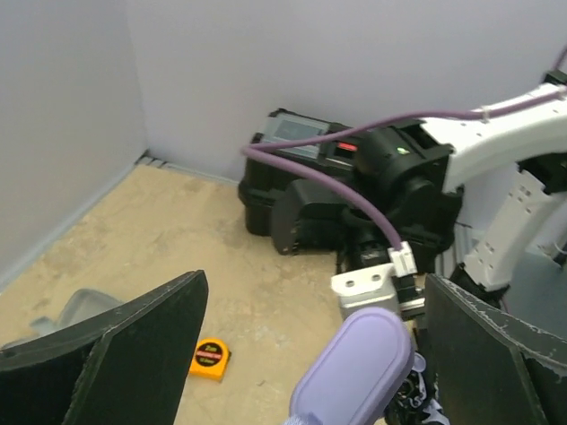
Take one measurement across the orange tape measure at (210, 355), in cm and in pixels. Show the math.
Real size: about 5.7 cm
Edges: (205, 378), (215, 339)
Size in the image = sqrt((215 - 205)^2 + (378 - 339)^2) = 40 px
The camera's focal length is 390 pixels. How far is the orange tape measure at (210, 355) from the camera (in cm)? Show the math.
Distance = focal length * real size / size in the image = 390 * 5.7 / 40 = 55.6 cm
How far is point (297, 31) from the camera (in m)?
0.735
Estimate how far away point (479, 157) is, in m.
0.370
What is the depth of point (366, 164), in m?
0.363
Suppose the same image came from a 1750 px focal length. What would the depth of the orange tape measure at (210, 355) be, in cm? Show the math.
Distance = focal length * real size / size in the image = 1750 * 5.7 / 40 = 249.4 cm
